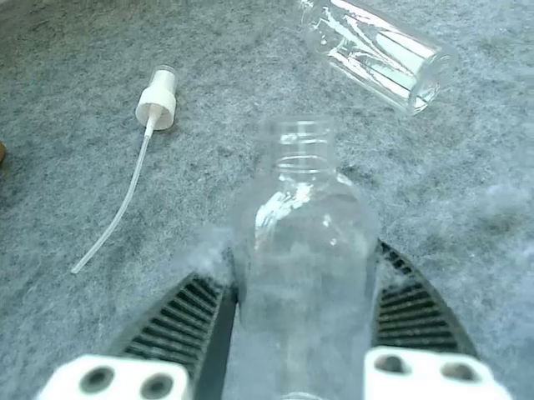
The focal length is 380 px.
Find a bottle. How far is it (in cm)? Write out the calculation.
Pixel: (306, 227)
Edges: (234, 258), (374, 258)
Apparent size = 374 - 234 = 140 px
True size ≈ 3.8 cm
Distance = focal length * true size / apparent size = 380 * 3.8 / 140 = 10.3 cm
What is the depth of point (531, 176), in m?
0.20
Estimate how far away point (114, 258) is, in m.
0.20
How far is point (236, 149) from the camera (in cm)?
22.7
